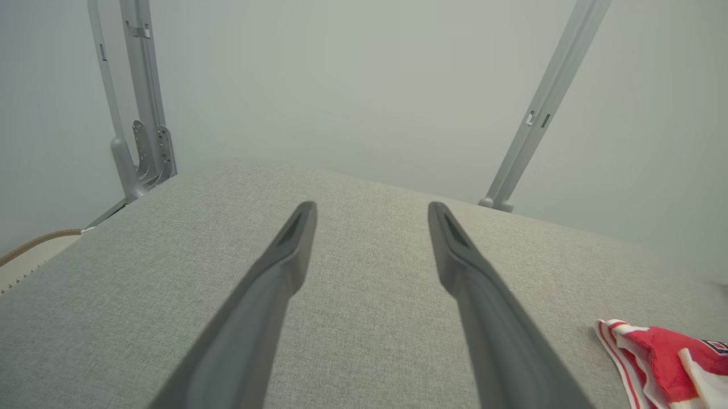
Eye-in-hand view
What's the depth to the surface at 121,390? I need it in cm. Looks like 17.8 cm.
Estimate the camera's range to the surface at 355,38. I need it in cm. I'd say 64.5 cm.
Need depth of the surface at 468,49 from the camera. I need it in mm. 629 mm from the camera.
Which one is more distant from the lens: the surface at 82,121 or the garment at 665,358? Farther: the surface at 82,121
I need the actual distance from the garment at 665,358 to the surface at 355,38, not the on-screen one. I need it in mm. The distance is about 725 mm.
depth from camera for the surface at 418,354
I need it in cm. 23.3 cm, roughly.
